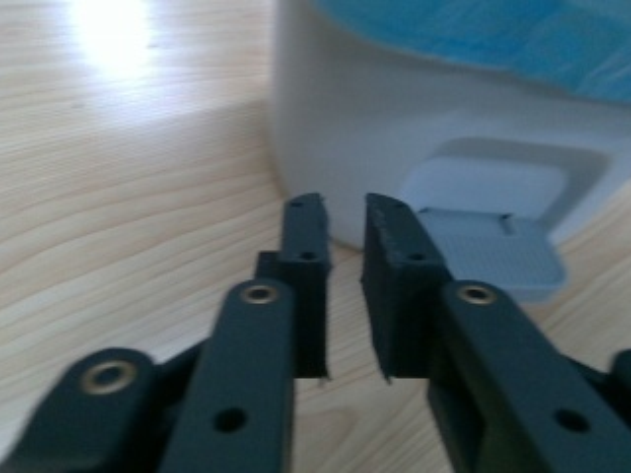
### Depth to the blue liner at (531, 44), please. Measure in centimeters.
approximately 10.1 cm

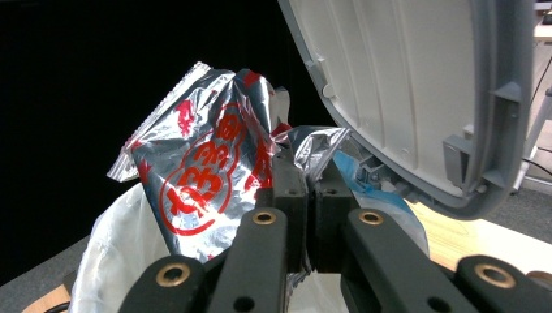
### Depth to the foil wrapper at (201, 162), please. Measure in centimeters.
approximately 12.7 cm

